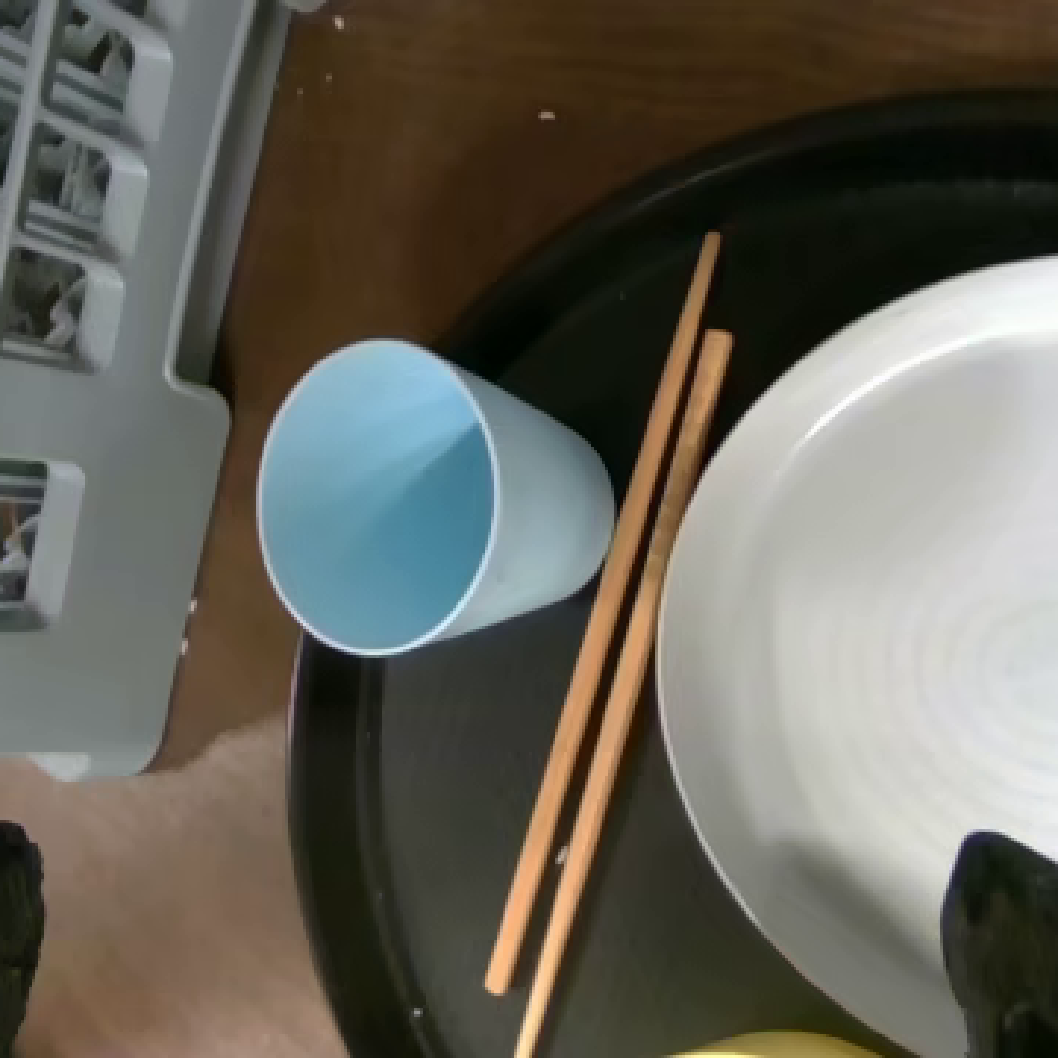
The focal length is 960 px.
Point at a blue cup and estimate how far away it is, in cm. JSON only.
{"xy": [433, 495], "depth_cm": 29.6}
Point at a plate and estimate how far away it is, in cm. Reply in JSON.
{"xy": [1047, 612], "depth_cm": 22.6}
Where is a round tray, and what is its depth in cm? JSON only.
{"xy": [886, 195], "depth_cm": 25.0}
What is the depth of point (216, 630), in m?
0.390
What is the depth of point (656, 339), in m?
0.286
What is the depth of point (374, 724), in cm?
34.1
